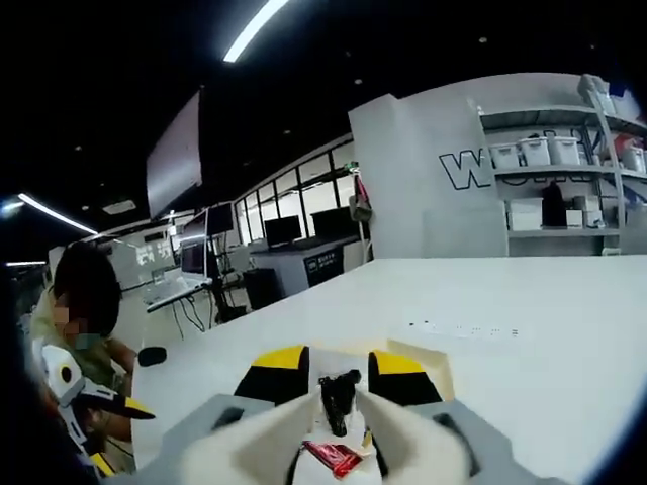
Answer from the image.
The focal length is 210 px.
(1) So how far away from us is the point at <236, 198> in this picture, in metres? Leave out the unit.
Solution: 4.924
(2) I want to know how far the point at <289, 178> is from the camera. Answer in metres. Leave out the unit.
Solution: 4.262
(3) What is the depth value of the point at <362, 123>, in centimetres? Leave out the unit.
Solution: 244.4
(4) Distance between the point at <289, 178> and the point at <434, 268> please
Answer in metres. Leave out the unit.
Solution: 4.065
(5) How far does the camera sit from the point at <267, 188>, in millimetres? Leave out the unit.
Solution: 4703
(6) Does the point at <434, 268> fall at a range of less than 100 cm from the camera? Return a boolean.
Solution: true
